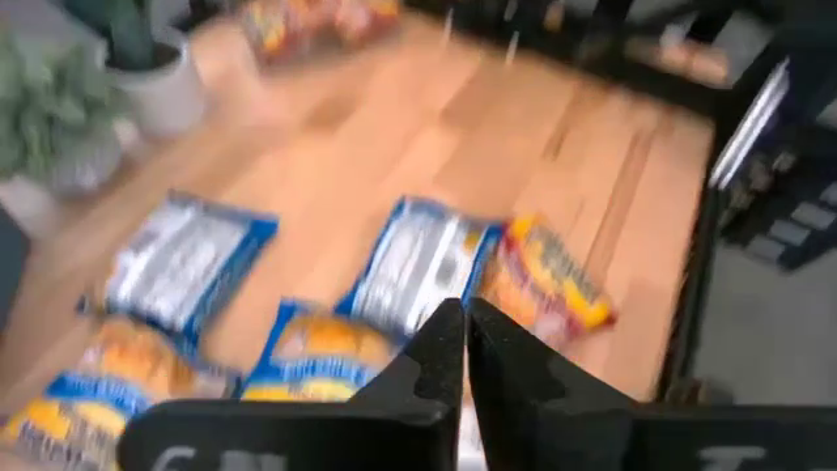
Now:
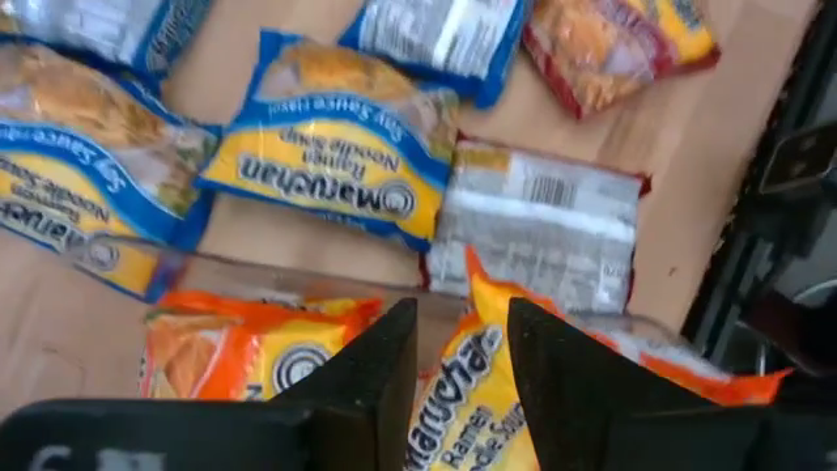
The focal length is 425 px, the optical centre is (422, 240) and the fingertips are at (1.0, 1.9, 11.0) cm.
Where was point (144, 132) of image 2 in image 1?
[181, 381]
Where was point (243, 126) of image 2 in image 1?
[260, 381]
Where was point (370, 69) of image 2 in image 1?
[359, 337]
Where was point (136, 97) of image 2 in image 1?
[180, 353]
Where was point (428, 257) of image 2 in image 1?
out of view
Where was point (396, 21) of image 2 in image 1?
[380, 298]
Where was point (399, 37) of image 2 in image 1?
[381, 309]
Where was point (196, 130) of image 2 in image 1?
[221, 376]
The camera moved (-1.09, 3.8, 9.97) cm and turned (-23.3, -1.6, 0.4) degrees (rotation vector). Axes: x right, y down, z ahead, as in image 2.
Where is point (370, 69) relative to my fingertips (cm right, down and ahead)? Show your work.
Match in image 1: (359, 337)
Lens distortion: small
Corrected for the turn = (359, 337) rotated by (23.3, 1.6, -0.4) degrees = (372, 162)
Shift in y = 162 − 69 = 93 px
Pixels from centre = 162 − 240 = -78 px
Depth = (focal length × move down − pixels from centre × move ahead) ÷ shift = (425 × 3.8 − (-78) × 9.97) ÷ 93 = (1615 − (-777.66)) ÷ 93 = 2392.66 ÷ 93 = 25.7 cm
Right of the camera = (x − centre x) × depth ÷ focal length = (370 − 422) × 25.7 ÷ 425 = -3.1 cm
Down from the camera = (y − centre y) × depth ÷ focal length = (69 − 240) × 25.7 ÷ 425 = -10.3 cm
Offset = (right, down, depth) − fingertips = (-3.1, -10.3, 25.7) − (1.0, 1.9, 11.0) = (-4.1, -12.2, 14.7) cm
Is that point where the fingertips would close? no
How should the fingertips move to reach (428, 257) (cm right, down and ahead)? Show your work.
Match in image 1: out of view, so can't triangulate
Estimated depth ≈ 25.3 cm
Right of the camera = (x − centre x) × depth ÷ focal length = (428 − 422) × 25.3 ÷ 425 = 0.4 cm
Down from the camera = (y − centre y) × depth ÷ focal length = (257 − 240) × 25.3 ÷ 425 = 1.0 cm
Offset = (right, down, depth) − fingertips = (0.4, 1.0, 25.3) − (1.0, 1.9, 11.0) = (-0.6, -0.9, 14.3) cm
Is that point where the fingertips would close? no
